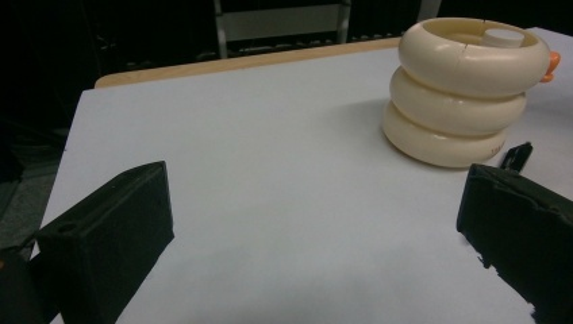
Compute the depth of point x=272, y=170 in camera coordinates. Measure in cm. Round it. I'd say 25 cm.
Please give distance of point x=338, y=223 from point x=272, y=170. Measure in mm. Best guess: 73 mm.
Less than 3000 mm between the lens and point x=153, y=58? Yes.
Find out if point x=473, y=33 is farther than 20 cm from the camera Yes.
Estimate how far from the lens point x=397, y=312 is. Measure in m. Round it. I'd estimate 0.16 m.
